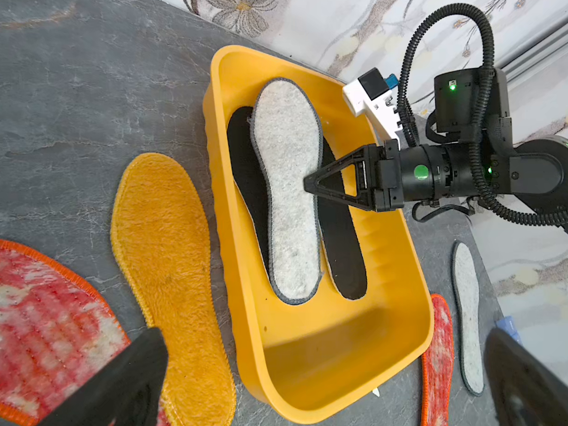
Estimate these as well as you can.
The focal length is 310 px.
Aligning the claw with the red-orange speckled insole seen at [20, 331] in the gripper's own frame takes 8 inches to the left and 3 inches down.
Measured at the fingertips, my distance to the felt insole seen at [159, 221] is 9 inches.
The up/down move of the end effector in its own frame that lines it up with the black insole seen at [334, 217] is 6 inches down.
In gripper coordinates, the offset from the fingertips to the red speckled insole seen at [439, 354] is 6 inches to the right, 14 inches down and 9 inches forward.
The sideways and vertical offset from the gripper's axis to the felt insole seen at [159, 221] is 6 inches to the left and 3 inches down.
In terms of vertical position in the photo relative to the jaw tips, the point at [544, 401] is further down.
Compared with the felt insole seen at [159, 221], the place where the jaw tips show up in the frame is lower.
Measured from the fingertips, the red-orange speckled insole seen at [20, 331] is 9 inches away.
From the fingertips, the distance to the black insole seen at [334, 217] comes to 13 inches.
